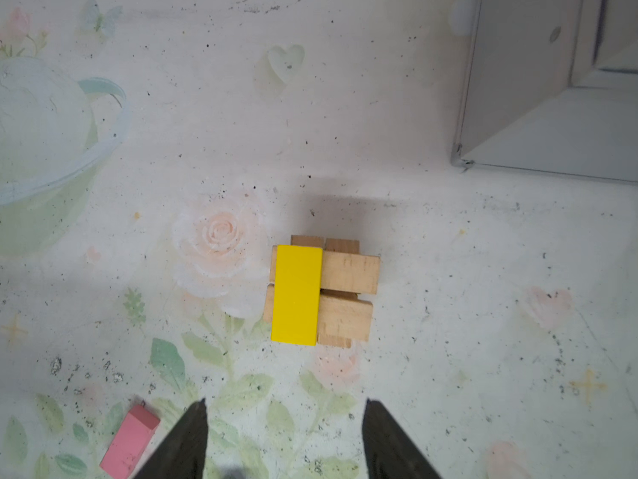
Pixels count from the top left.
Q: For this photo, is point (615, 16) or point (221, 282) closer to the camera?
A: point (615, 16)
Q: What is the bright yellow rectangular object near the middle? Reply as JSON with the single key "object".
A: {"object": "block"}
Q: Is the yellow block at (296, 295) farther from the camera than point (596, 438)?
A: No.
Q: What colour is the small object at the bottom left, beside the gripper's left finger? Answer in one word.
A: Pink
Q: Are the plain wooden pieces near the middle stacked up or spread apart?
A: They are stacked up in crossed layers.
